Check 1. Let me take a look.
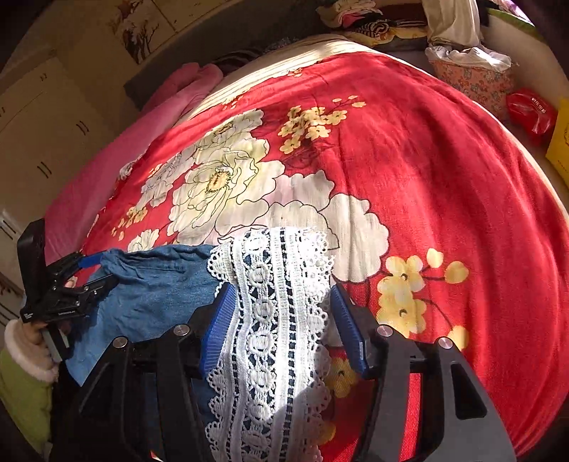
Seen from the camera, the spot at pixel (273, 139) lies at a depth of 26.1 centimetres.
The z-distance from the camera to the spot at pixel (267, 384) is 9.6 centimetres.
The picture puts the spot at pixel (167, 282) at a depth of 17.1 centimetres.
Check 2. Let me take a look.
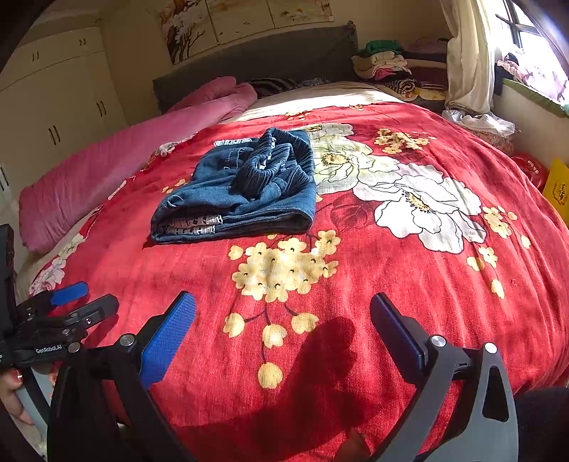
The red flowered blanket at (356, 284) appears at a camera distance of 14.3 centimetres.
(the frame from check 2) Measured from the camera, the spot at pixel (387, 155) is 27.9 centimetres away.
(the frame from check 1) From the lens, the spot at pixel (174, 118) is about 78.1 centimetres away.
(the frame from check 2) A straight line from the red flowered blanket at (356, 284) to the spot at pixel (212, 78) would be 230.3 centimetres long.
